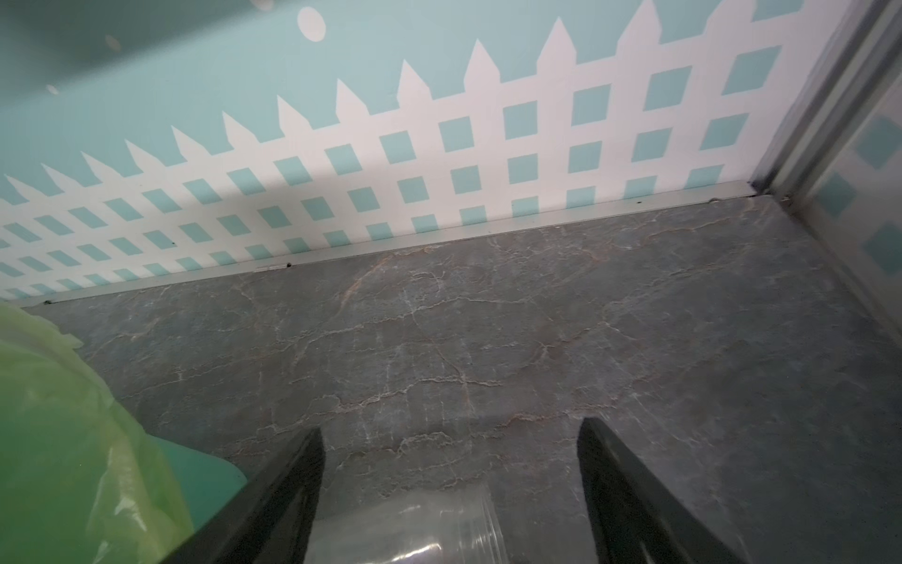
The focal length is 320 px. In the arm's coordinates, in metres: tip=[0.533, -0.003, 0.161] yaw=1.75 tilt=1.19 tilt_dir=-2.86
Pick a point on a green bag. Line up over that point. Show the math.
Green bag: at (92, 502)
Where the gripper would land: (499, 514)
Gap right in the picture ~ -0.152 m
Gap up in the picture ~ -0.007 m (measured parallel to the ground, though from here the point appears above the landing spot)
Picture right, in the arm's axes = (cos(yaw), sin(yaw)) = (cos(1.75), sin(1.75)) = (-0.178, 0.984)
Picture up, in the arm's axes = (-sin(yaw), cos(yaw)) = (-0.984, -0.178)
Move = gap right * picture right + gap up * picture up = -0.152 * (-0.178, 0.984) + (-0.007) * (-0.984, -0.178) = (0.034, -0.148) m
Goal = tip + move = (0.533, -0.003) + (0.034, -0.148) = (0.567, -0.151) m
Distance to move = sqrt(0.034**2 + (-0.148)**2) = 0.152 m
Lined up before the move (within 0.02 m)? 0.152 >= 0.02, so no
